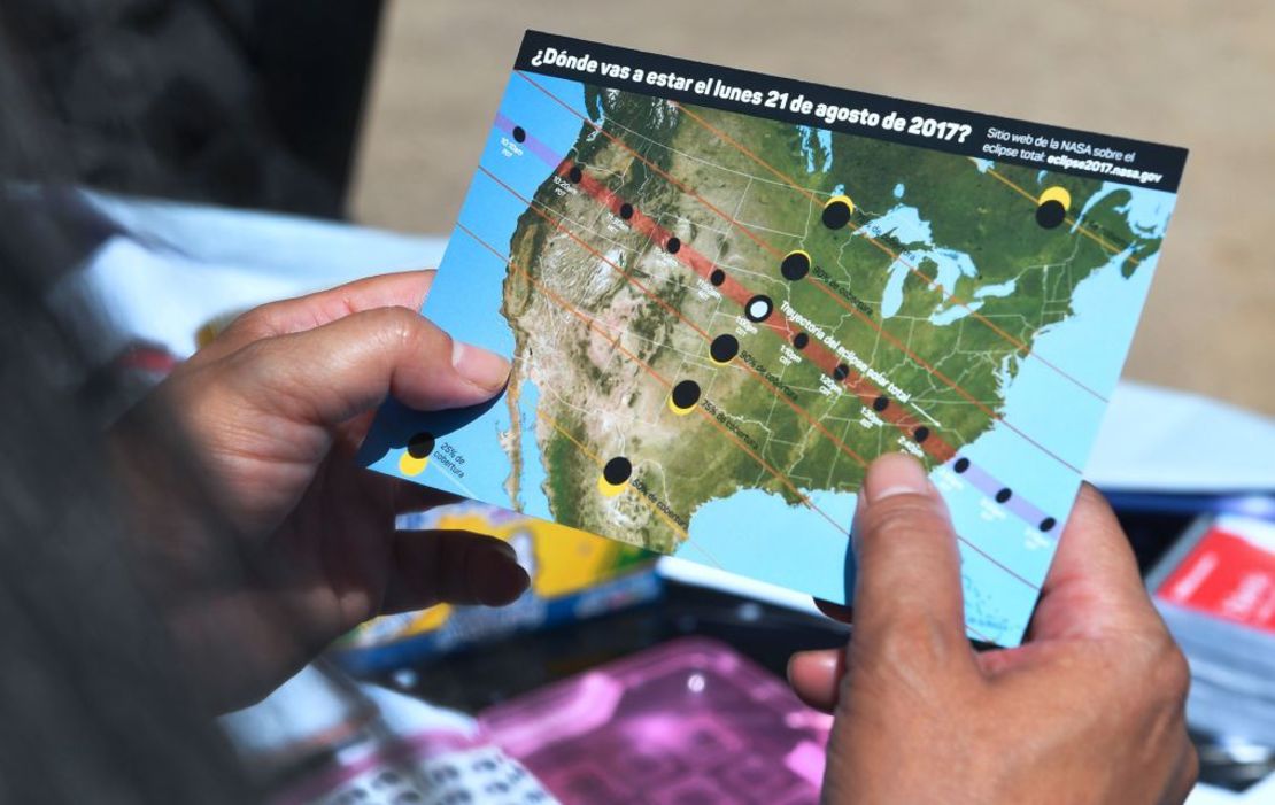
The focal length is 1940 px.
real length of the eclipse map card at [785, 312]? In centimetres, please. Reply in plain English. That's around 17 centimetres.
